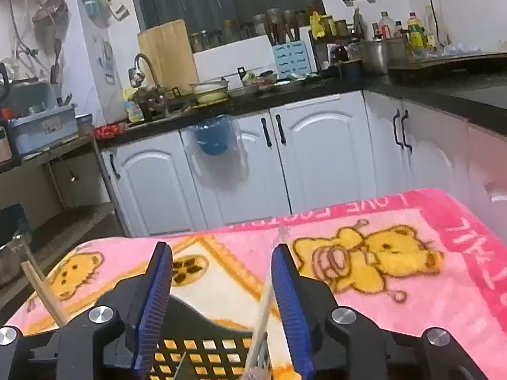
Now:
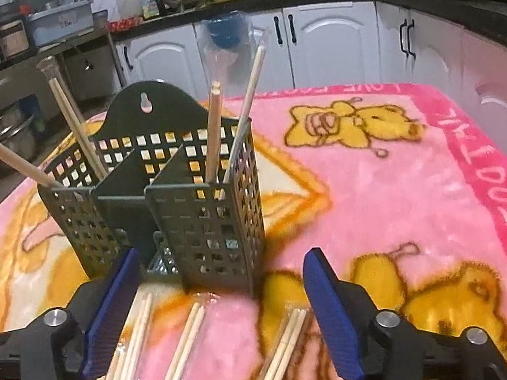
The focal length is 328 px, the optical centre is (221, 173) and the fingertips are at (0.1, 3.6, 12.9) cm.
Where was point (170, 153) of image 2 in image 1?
[174, 364]
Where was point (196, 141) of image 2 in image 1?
[201, 350]
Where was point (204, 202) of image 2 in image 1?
out of view
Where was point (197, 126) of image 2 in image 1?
[203, 333]
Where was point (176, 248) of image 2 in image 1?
out of view
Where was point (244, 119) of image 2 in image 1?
[262, 335]
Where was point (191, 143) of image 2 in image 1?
[196, 351]
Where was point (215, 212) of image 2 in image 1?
out of view
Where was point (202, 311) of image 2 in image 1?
out of view
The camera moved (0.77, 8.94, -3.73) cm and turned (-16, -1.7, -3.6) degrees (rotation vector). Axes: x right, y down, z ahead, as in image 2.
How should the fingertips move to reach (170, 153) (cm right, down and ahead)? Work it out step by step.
In image 1: (174, 364)
Lens distortion: too large to triangulate
Depth by eye ≈ 28.5 cm
Right of the camera = (x - centre x) × depth / focal length = (170 - 221) × 28.5 / 328 = -4.4 cm
Down from the camera = (y - centre y) × depth / focal length = (153 - 173) × 28.5 / 328 = -1.7 cm
Offset = (right, down, depth) - fingertips = (-4.4, -1.7, 28.5) - (0.1, 3.6, 12.9) = (-4.5, -5.3, 15.6) cm
Between the fingers? no
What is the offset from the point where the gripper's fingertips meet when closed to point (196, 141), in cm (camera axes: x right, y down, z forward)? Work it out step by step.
In image 1: (201, 350)
Lens distortion: too large to triangulate
Depth by eye ≈ 27.1 cm
Right of the camera = (x - centre x) × depth / focal length = (196 - 221) × 27.1 / 328 = -2.1 cm
Down from the camera = (y - centre y) × depth / focal length = (141 - 173) × 27.1 / 328 = -2.6 cm
Offset = (right, down, depth) - fingertips = (-2.1, -2.6, 27.1) - (0.1, 3.6, 12.9) = (-2.2, -6.2, 14.2) cm
Between the fingers? no
